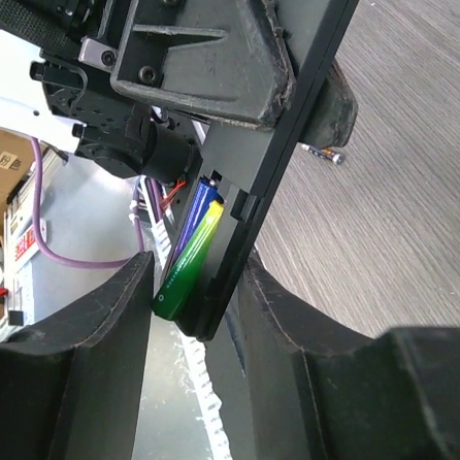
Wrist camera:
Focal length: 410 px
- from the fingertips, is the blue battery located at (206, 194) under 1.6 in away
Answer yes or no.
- Yes.
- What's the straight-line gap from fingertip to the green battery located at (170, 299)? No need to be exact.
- 0.02 m.
